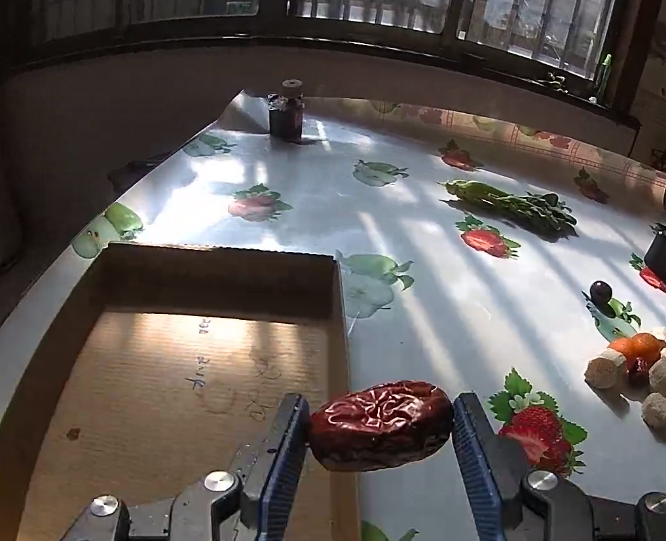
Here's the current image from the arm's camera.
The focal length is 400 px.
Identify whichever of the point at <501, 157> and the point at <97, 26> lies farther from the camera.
The point at <97, 26>
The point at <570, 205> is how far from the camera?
55.4 centimeters
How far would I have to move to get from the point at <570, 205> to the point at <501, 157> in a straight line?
15.3 centimeters
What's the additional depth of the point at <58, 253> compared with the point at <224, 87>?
29.6 centimeters
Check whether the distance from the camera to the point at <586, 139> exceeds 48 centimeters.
Yep
